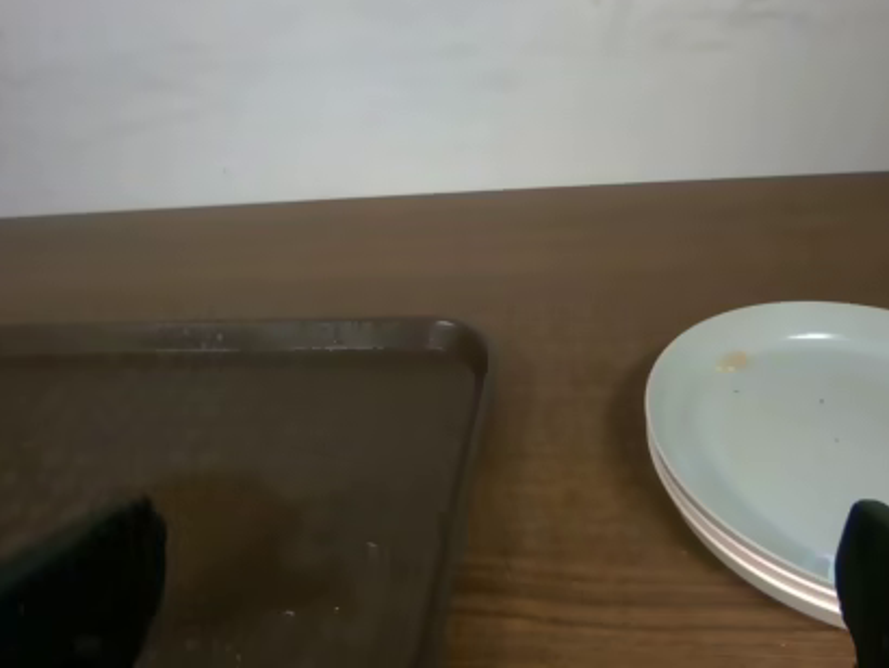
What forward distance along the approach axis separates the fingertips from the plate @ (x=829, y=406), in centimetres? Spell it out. Twenty-one centimetres.
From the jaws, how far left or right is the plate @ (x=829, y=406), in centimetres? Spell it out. Right sixteen centimetres.
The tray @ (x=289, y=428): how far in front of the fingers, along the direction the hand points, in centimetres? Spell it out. Twenty-four centimetres.
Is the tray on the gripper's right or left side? Left.
